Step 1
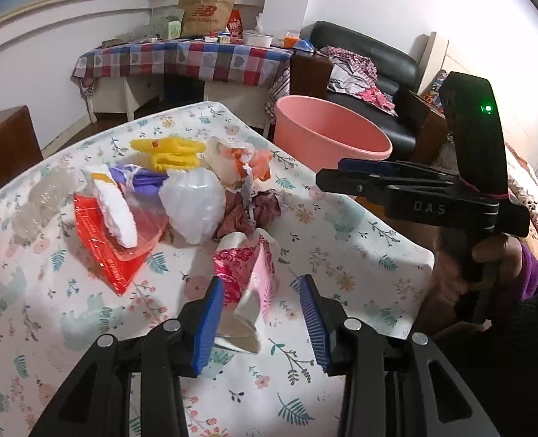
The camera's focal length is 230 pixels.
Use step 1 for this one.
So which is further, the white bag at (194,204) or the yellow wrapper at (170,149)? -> The yellow wrapper.
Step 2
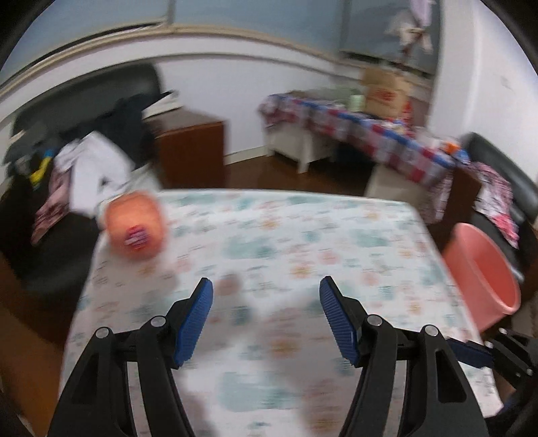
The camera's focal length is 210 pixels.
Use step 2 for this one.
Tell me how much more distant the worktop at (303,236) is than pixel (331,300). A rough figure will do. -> 18 cm.
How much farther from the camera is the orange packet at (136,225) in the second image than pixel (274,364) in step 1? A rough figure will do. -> 4 cm.
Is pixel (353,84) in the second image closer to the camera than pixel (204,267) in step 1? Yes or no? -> No.
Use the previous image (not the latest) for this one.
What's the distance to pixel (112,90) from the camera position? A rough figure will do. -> 102 cm.
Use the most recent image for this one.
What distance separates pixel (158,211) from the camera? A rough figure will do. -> 21 cm.
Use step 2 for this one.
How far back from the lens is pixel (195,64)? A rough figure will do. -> 85 cm.
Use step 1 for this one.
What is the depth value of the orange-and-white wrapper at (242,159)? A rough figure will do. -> 25 cm.
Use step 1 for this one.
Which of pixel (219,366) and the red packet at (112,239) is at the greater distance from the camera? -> The red packet at (112,239).
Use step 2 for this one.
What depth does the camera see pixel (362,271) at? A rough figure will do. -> 24 cm.
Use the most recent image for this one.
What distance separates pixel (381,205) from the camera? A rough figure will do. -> 33 cm.
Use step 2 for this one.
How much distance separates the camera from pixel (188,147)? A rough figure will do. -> 43 cm.
